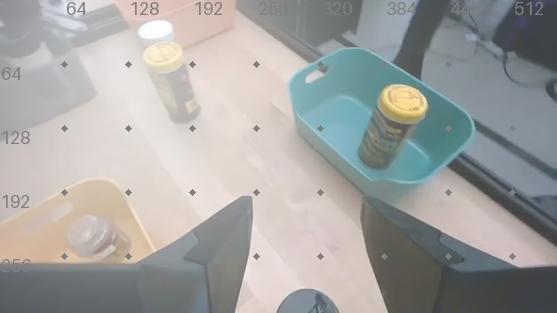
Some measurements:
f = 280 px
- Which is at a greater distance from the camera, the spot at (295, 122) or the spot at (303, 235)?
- the spot at (295, 122)
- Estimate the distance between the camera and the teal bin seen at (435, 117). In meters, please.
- approx. 0.361 meters
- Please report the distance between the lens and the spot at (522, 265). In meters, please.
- approx. 0.309 meters
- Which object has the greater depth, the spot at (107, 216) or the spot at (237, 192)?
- the spot at (237, 192)
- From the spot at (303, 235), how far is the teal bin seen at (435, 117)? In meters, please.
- approx. 0.226 meters
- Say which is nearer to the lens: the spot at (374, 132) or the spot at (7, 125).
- the spot at (374, 132)
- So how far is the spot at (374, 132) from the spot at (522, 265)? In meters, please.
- approx. 0.218 meters
